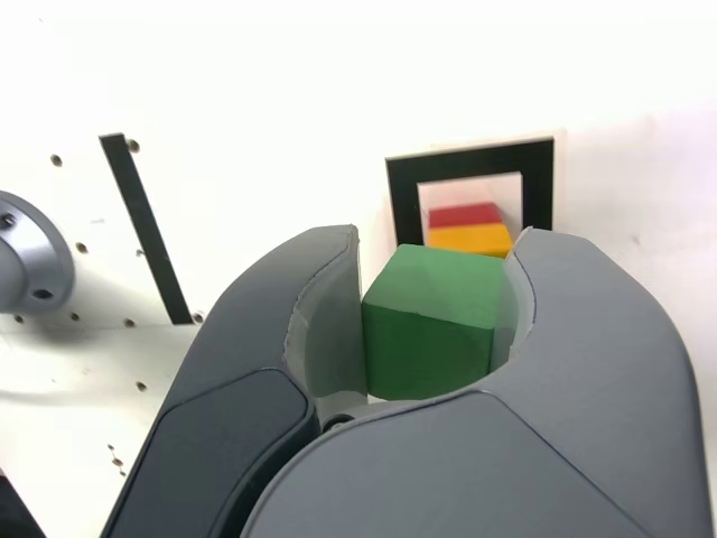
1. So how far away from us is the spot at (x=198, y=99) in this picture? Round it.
About 0.27m
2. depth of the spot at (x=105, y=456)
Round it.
About 0.44m
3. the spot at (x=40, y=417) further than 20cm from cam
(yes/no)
Yes
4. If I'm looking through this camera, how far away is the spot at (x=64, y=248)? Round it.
About 0.33m
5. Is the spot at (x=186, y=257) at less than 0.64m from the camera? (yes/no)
Yes
